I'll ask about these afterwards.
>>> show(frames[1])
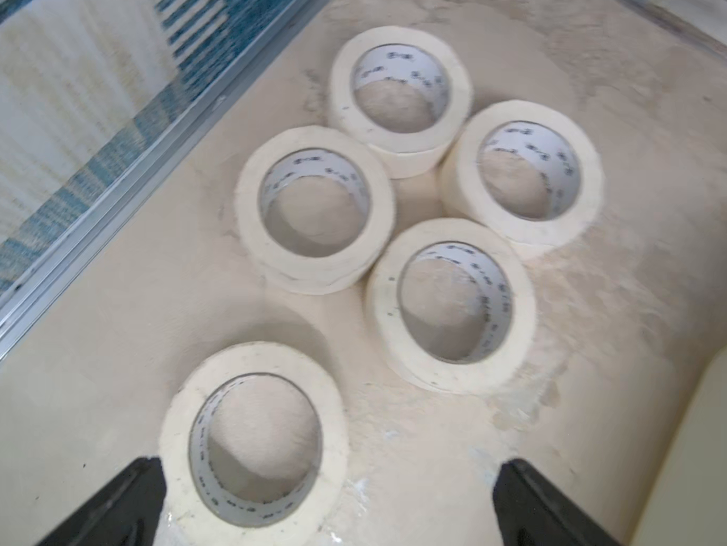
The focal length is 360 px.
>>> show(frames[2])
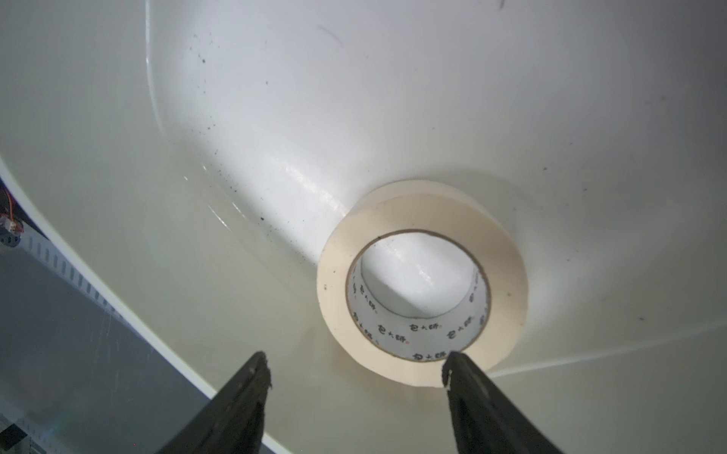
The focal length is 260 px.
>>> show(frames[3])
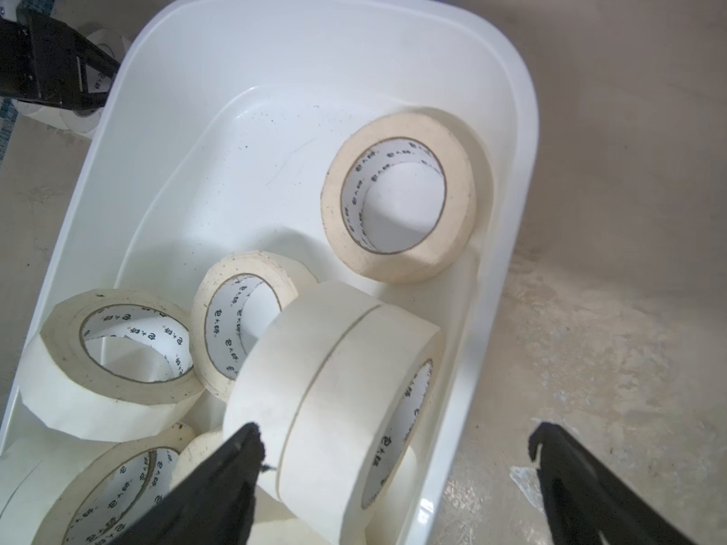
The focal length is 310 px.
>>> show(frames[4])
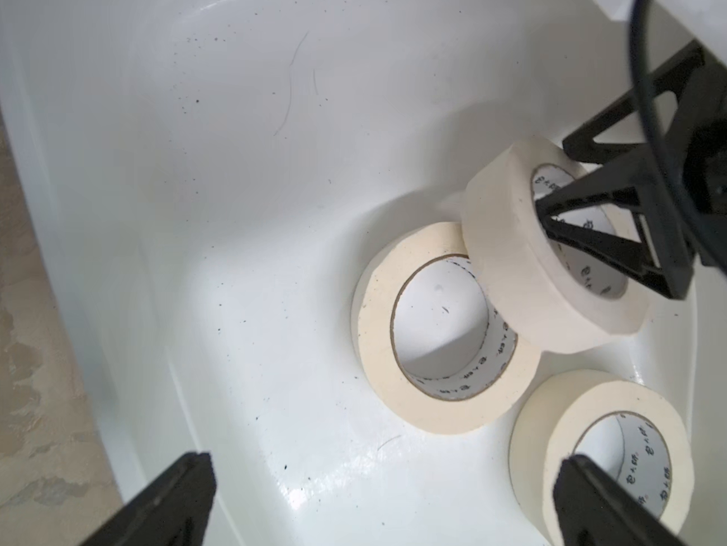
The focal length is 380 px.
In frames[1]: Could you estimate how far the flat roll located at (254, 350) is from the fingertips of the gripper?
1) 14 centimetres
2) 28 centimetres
1)
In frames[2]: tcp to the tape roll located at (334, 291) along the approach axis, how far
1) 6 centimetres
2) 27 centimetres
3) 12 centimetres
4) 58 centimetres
1)
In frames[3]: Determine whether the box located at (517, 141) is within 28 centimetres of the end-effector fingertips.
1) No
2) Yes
2)
